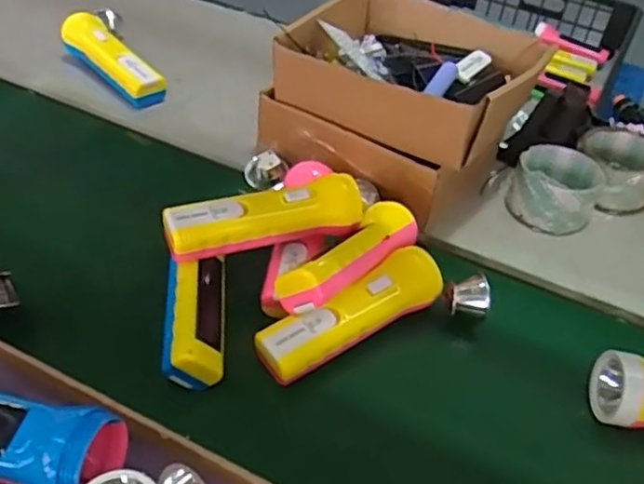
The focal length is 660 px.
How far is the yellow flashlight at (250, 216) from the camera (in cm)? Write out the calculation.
Opposite edges: (166, 242), (362, 200)
True size ≈ 16.1 cm
Size in the image = √((362 − 166)² + (242 − 200)²) = 200 px
Depth = focal length × true size / size in the image = 660 × 16.1 / 200 = 53.1 cm
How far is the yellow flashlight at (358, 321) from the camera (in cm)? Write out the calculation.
Opposite edges: (262, 362), (437, 264)
True size ≈ 15.8 cm
Size in the image = √((437 − 262)² + (362 − 264)²) = 201 px
Depth = focal length × true size / size in the image = 660 × 15.8 / 201 = 51.9 cm
